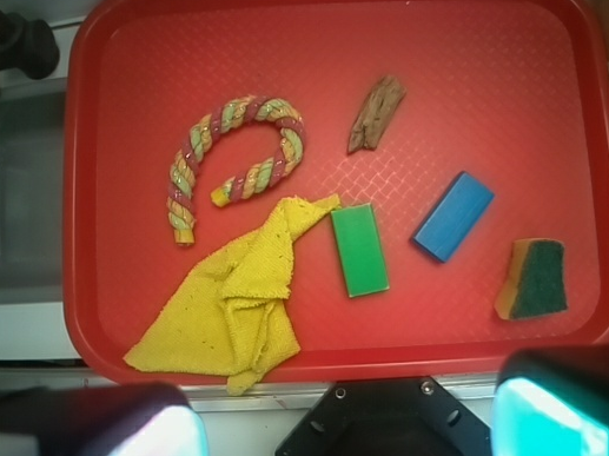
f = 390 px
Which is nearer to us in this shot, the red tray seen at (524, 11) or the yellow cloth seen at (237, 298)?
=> The yellow cloth
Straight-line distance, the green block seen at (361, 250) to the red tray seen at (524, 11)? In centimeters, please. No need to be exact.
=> 23 centimetres
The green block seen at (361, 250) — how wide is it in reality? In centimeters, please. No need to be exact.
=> 3 centimetres
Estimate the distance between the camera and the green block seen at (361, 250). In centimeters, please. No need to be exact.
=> 26 centimetres
